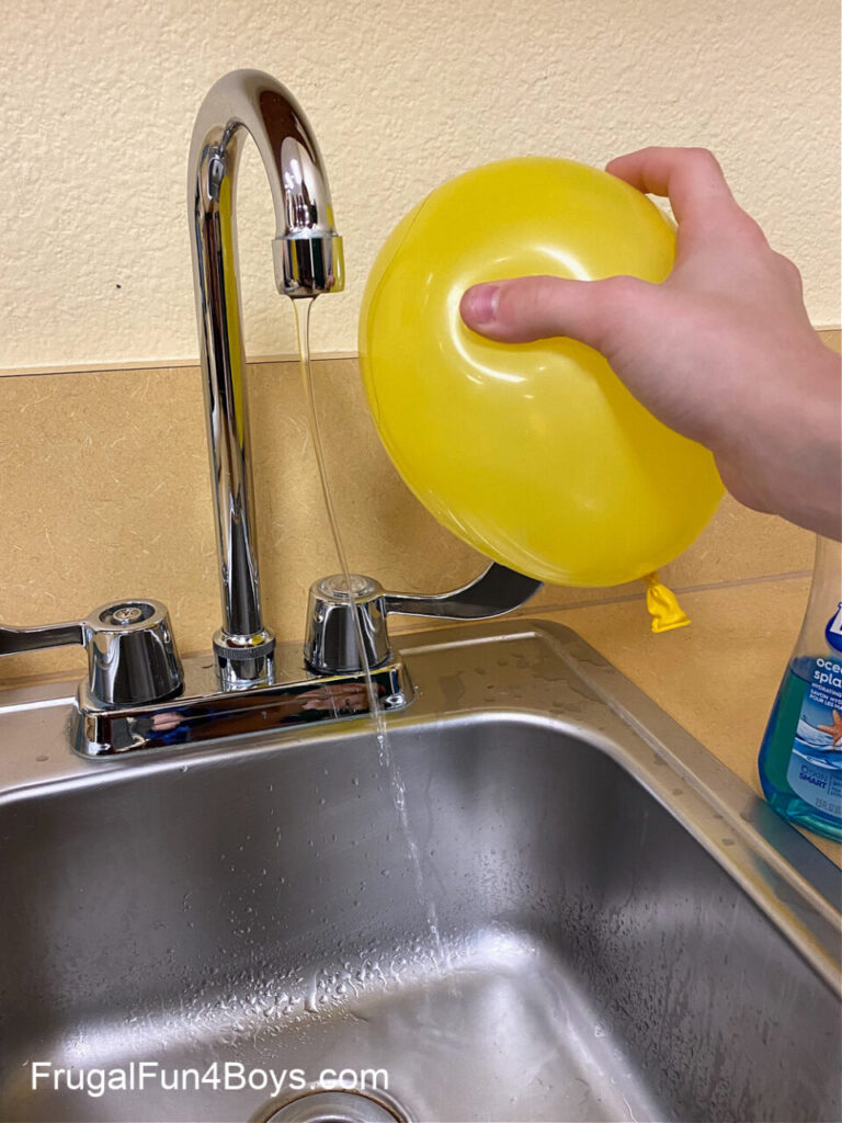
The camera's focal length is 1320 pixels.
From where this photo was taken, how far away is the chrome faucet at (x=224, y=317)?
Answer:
The range from the camera to the chrome faucet at (x=224, y=317) is 0.562 metres.
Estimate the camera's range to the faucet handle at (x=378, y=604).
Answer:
From where the picture was taken, the faucet handle at (x=378, y=604) is about 0.630 metres away.
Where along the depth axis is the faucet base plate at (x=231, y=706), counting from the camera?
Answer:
The camera sees the faucet base plate at (x=231, y=706) at a depth of 0.622 metres.
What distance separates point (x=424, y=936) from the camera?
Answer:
Measured from the camera, point (x=424, y=936) is 0.661 metres away.
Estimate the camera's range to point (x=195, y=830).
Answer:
By my estimate, point (x=195, y=830) is 0.622 metres from the camera.
